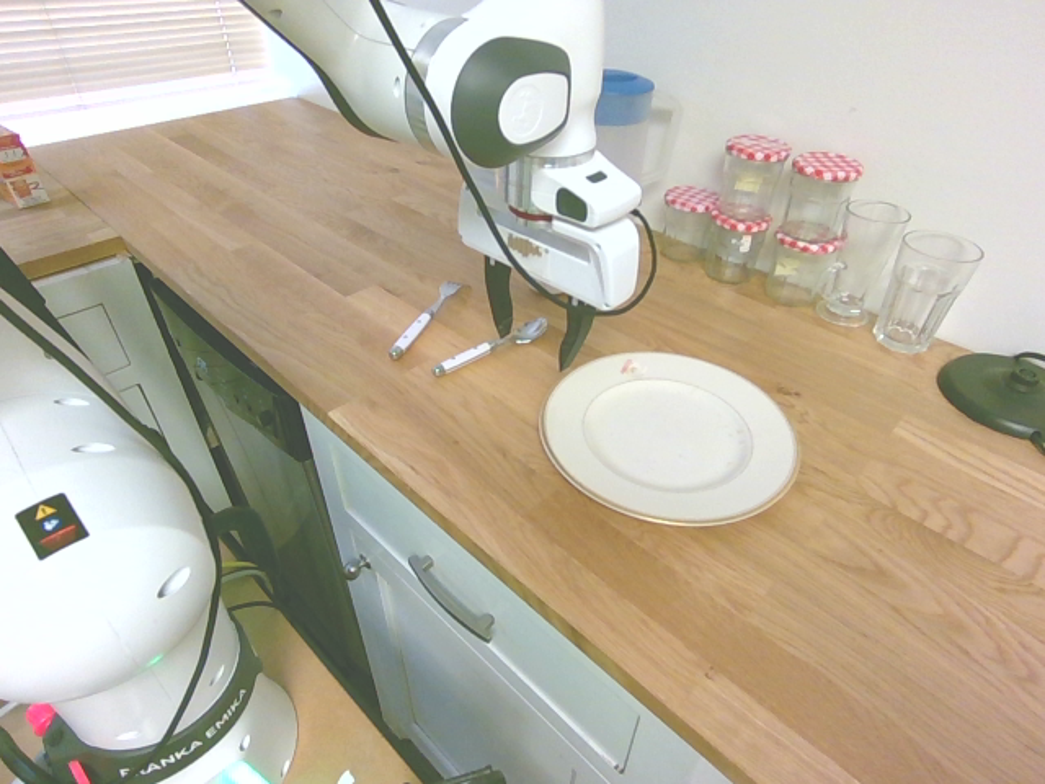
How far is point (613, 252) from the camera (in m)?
0.529
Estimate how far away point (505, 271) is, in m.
0.652
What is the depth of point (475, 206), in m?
0.625
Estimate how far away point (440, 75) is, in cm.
42.0
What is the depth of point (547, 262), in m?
0.589
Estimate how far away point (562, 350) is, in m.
0.641
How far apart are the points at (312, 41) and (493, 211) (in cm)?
22.1
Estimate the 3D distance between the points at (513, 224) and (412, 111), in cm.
17.4
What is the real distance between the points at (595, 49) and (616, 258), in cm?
15.7
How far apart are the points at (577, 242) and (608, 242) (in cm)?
4.1
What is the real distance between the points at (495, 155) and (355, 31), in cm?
13.4
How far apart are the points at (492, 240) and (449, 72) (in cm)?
22.1
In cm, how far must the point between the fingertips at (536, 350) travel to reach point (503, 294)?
6.9
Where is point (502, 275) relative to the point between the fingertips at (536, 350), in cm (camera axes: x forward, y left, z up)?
-3.4, 3.5, 7.4
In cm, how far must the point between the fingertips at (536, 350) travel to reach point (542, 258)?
12.2
